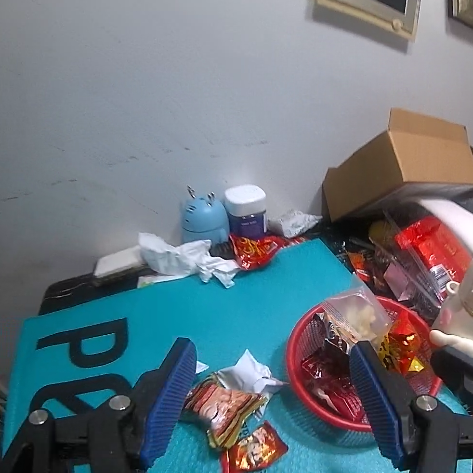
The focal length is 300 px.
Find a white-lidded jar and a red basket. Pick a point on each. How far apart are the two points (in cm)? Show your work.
White-lidded jar: at (246, 201), depth ≈ 49.9 cm
Red basket: at (305, 340), depth ≈ 33.3 cm
Gap in the image plane ≈ 21.4 cm
Depth gap = 49.9 − 33.3 = 16.6 cm
Distance = √(gap in the image plane² + depth gap²) = √(21.4² + 16.6²) = 27.1 cm
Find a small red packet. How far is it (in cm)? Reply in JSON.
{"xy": [256, 451], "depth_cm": 25.3}
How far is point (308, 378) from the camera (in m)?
0.28
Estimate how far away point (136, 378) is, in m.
0.34
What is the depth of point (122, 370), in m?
0.35
